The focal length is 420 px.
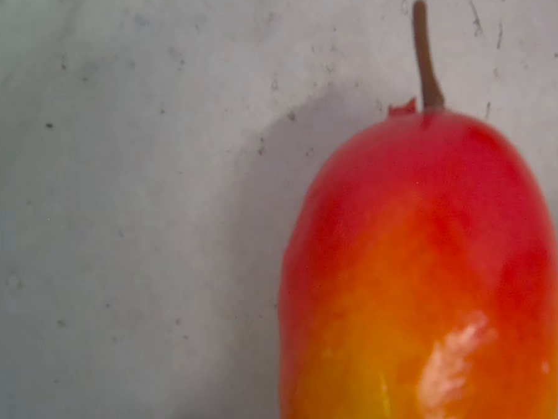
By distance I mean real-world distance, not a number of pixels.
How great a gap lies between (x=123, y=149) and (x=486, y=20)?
97 mm

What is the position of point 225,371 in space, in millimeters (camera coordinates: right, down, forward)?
(-12, 37, 105)

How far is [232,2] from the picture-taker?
11.3 centimetres

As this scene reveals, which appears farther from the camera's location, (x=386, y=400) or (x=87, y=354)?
(x=87, y=354)

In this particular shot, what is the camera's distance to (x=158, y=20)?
0.117 metres

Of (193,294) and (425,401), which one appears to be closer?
(425,401)

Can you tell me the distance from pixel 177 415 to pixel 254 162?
61mm

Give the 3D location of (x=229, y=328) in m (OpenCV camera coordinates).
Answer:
(-0.011, 0.028, 0.106)

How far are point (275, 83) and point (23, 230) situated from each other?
0.074m

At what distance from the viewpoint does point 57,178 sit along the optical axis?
0.118 m

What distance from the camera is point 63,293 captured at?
11.5 centimetres

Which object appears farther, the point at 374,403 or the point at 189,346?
the point at 189,346

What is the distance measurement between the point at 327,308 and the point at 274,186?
0.159 feet

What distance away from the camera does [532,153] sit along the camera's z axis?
0.094 meters

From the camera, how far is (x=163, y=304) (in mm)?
110

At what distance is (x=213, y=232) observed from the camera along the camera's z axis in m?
0.109

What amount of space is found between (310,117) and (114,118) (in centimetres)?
5.1

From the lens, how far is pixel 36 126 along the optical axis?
12.1cm

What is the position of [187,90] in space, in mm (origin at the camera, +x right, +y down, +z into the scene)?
(-22, -28, 113)

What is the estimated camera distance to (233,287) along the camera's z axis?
4.19 inches

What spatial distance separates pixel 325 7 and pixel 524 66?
0.052m
